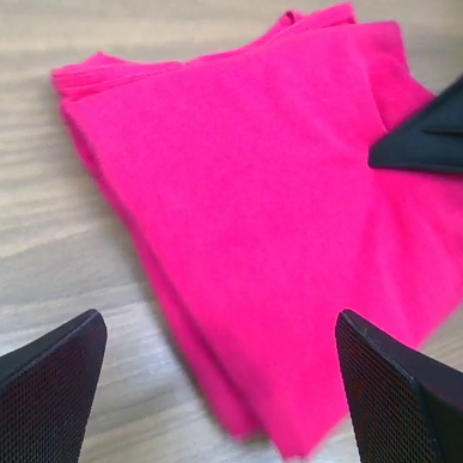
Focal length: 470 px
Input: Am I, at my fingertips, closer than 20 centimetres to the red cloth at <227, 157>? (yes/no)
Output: Yes.
